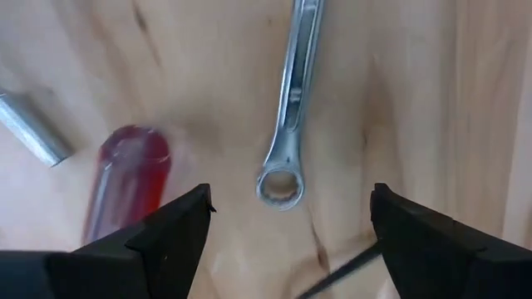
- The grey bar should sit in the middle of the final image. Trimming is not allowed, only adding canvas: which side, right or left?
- left
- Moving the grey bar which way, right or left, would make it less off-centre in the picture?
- right
